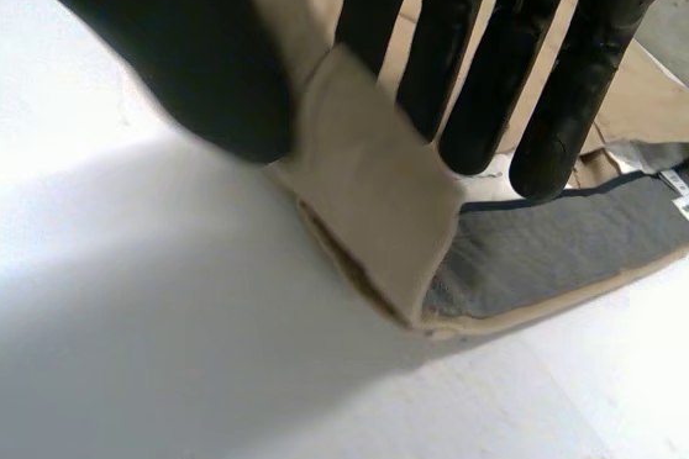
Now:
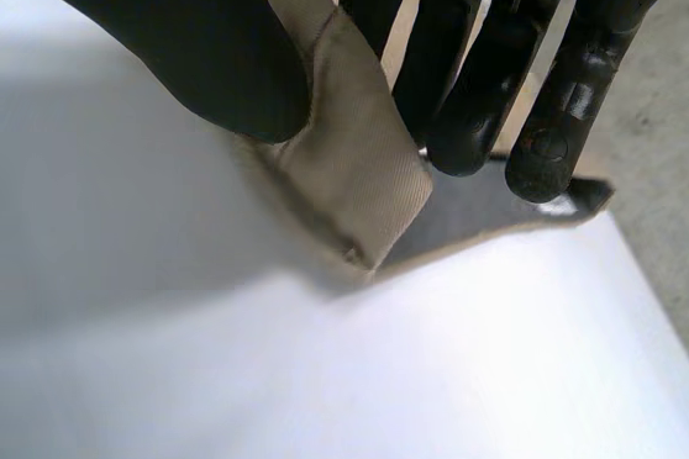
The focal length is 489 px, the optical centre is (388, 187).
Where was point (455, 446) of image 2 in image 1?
[661, 298]
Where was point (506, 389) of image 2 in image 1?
out of view
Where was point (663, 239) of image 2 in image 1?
out of view
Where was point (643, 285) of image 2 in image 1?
out of view
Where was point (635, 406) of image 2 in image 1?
out of view
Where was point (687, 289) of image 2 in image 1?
out of view
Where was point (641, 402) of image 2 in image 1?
out of view
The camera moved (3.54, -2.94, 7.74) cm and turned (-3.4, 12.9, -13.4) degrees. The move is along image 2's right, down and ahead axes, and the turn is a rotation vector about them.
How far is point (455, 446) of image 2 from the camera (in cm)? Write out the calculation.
In image 1: (661, 298)
Lens distortion: small
Without the rotation = (661, 298) rotated by (3.4, -12.9, 13.4) degrees = (503, 302)
Disparity in y = 302 - 446 = -144 px
Pixels from centre = 302 - 187 = 115 px
Depth = (focal length * move down - pixels from centre * move ahead) / disparity = (489 * (-2.94) - 115 * 7.74) / (-144) = (-1437.66 - 890.1) / (-144) = -2327.76 / (-144) = 16.2 cm
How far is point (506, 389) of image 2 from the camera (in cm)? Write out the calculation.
In image 1: out of view, so can't triangulate
Depth: about 19.9 cm
